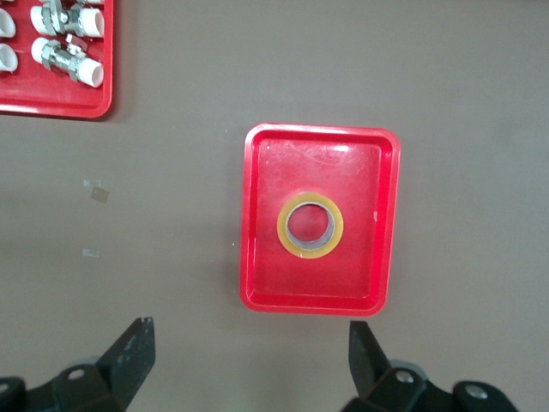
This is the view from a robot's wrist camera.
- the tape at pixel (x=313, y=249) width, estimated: 11.0cm.
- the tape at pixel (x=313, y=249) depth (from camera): 55.9cm.
